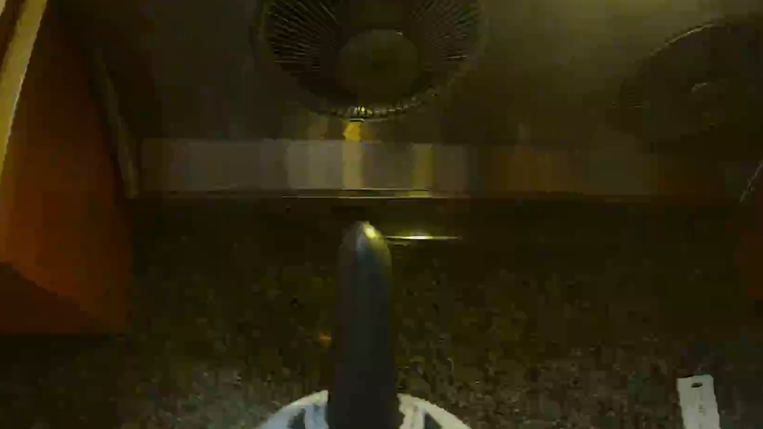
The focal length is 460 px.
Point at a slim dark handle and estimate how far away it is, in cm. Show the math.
Pixel: (361, 404)
Endpoints: (327, 406), (397, 406)
Size in the image = 397 - 327 = 70 px
Physical size ≈ 1.6 cm
Depth = focal length * physical size / size in the image = 460 * 1.6 / 70 = 10.5 cm
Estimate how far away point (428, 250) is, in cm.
59.9
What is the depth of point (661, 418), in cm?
58.6
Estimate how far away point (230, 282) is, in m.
0.55
